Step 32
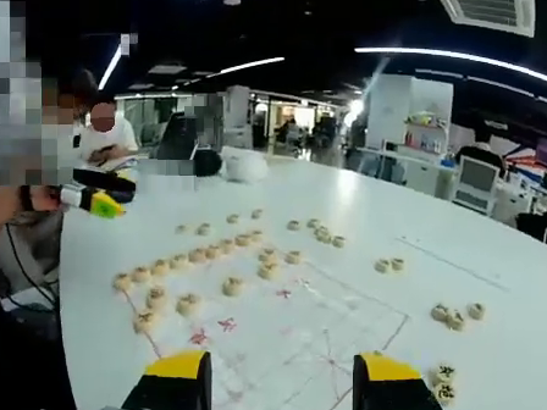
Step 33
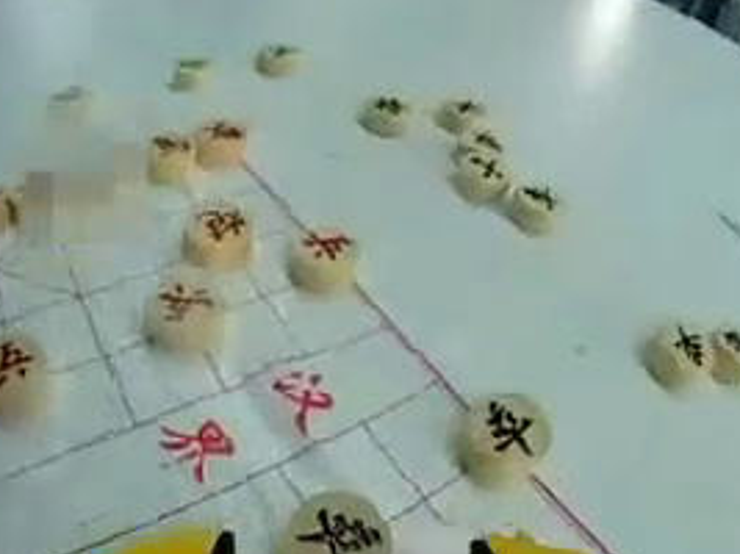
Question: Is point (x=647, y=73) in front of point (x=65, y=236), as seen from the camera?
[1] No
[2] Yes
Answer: 1

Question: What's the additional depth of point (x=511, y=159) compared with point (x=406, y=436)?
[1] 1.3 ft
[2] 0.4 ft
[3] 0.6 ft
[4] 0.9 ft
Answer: 2

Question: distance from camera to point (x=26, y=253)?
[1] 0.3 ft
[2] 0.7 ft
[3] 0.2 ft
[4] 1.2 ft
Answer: 2

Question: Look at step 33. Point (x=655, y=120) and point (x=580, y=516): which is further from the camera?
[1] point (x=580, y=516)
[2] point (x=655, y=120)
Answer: 2

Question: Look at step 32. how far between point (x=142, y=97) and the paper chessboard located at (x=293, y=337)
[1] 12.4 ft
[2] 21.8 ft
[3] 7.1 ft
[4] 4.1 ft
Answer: 2

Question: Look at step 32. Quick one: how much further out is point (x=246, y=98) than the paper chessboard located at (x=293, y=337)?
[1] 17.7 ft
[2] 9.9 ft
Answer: 1

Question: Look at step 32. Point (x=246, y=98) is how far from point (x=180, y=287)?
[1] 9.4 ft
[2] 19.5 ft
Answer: 2

